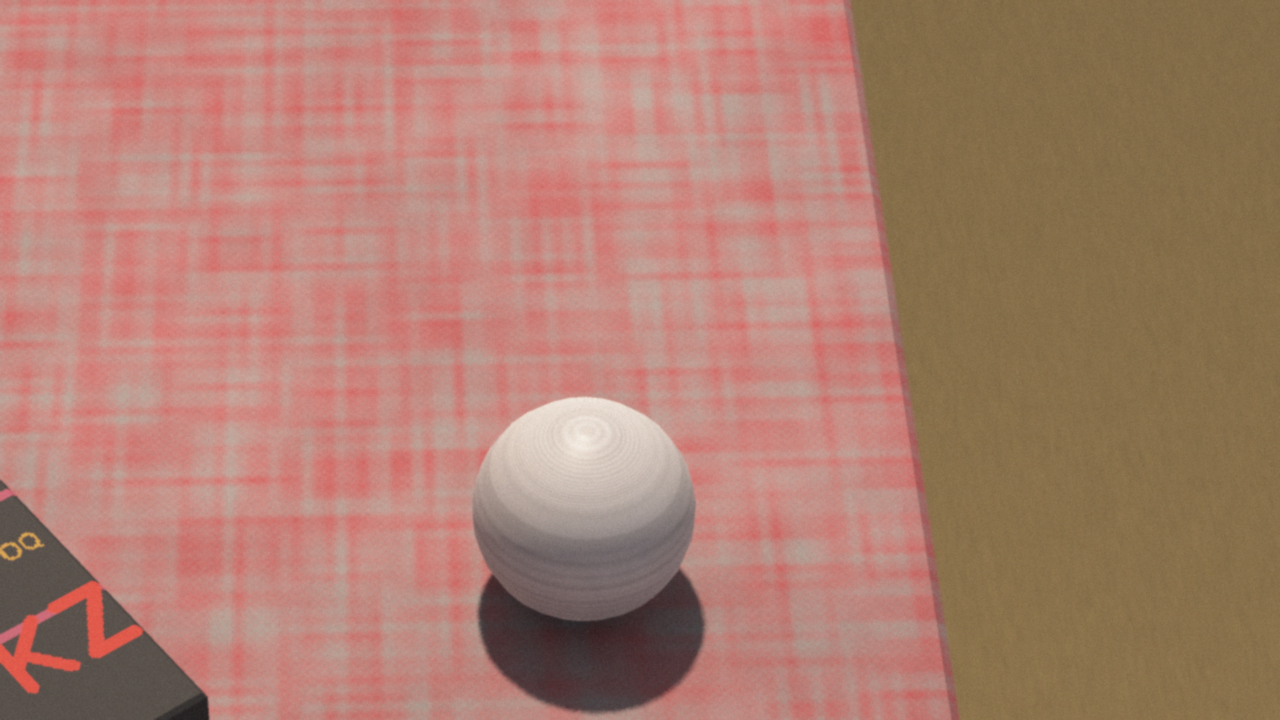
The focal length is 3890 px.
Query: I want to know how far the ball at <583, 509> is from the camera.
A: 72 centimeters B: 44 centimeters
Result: A
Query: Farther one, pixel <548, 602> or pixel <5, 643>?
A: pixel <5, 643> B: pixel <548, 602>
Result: B
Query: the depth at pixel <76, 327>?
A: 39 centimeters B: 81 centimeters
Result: B
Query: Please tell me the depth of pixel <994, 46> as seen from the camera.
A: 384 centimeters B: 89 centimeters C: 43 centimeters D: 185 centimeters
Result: D
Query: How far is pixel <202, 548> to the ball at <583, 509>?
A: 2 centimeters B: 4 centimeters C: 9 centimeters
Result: C
